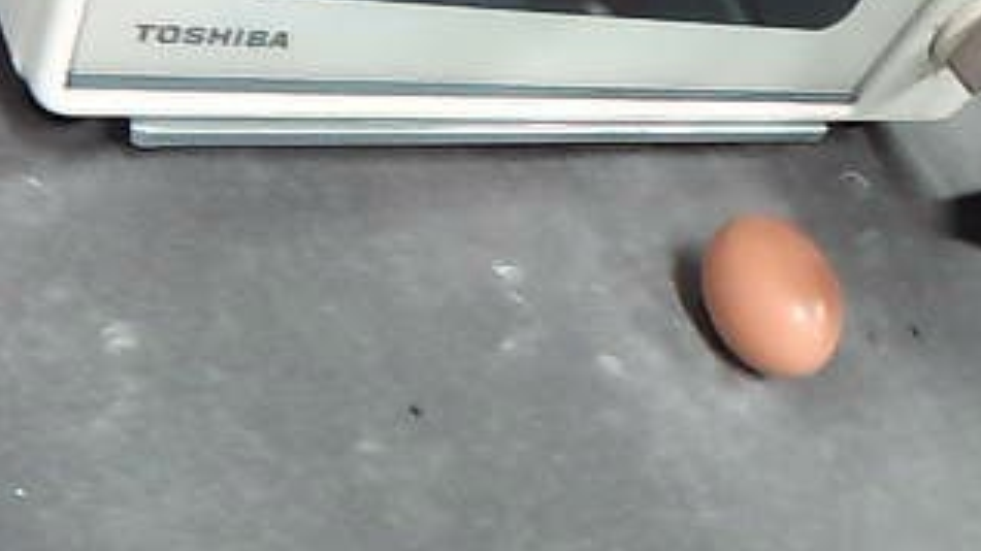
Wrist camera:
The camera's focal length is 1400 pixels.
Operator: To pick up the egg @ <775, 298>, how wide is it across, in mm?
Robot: It measures about 45 millimeters.
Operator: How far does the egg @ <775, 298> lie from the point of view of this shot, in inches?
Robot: The depth is 18 inches.
